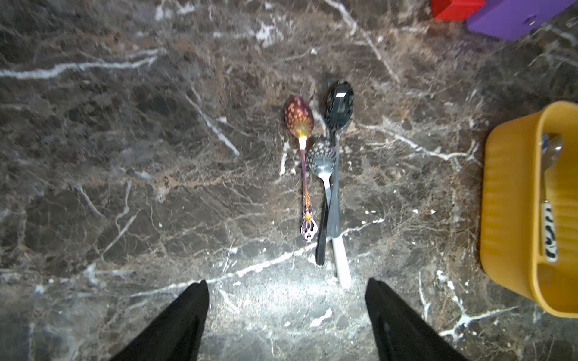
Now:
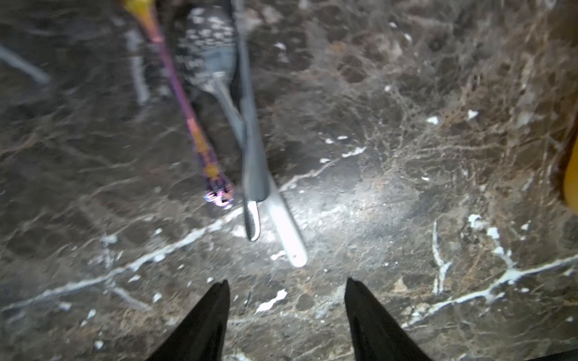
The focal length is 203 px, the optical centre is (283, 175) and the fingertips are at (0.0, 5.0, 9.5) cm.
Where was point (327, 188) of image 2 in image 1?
[363, 239]
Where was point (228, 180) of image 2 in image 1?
[314, 224]
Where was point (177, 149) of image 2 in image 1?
[290, 201]
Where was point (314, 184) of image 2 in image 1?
[357, 235]
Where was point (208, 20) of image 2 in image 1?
[324, 146]
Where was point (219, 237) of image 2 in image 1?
[299, 260]
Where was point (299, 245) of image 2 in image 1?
[347, 273]
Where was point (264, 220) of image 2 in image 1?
[327, 254]
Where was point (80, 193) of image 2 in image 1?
[228, 216]
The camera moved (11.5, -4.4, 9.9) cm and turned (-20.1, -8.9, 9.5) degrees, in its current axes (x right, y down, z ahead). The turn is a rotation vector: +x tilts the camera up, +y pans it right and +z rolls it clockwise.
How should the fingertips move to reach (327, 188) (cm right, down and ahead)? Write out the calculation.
Match in image 1: (363, 239)
Lens distortion: small
Corrected for the turn = (363, 239) rotated by (20.1, 8.9, -9.5) degrees = (403, 151)
Shift in x = 403 - 327 = 76 px
Pixels from centre = 403 - 283 = 120 px
Depth = (focal length × move right - pixels from centre × move ahead) / shift = (203 × 11.5 - 120 × 9.9) / 76 = (2334.5 - 1188) / 76 = 1146.5 / 76 = 15.1 cm
Right of the camera = (x - centre x) × depth / focal length = (327 - 283) × 15.1 / 203 = 3.3 cm
Down from the camera = (y - centre y) × depth / focal length = (188 - 175) × 15.1 / 203 = 1.0 cm
From the fingertips = (right, down, depth) - fingertips = (3.3, 1.0, 15.1) - (0.0, 5.0, 9.5) = (3.3, -4.0, 5.6) cm
Between the fingers? no
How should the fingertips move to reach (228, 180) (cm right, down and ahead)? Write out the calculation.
Match in image 1: (314, 224)
Lens distortion: small
Corrected for the turn = (314, 224) rotated by (20.1, 8.9, -9.5) degrees = (349, 144)
Shift in x = 349 - 228 = 121 px
Pixels from centre = 349 - 283 = 66 px
Depth = (focal length × move right - pixels from centre × move ahead) / shift = (203 × 11.5 - 66 × 9.9) / 121 = (2334.5 - 653.4) / 121 = 1681.1 / 121 = 13.9 cm
Right of the camera = (x - centre x) × depth / focal length = (228 - 283) × 13.9 / 203 = -3.8 cm
Down from the camera = (y - centre y) × depth / focal length = (180 - 175) × 13.9 / 203 = 0.3 cm
From the fingertips = (right, down, depth) - fingertips = (-3.8, 0.3, 13.9) - (0.0, 5.0, 9.5) = (-3.8, -4.7, 4.4) cm
Between the fingers? no
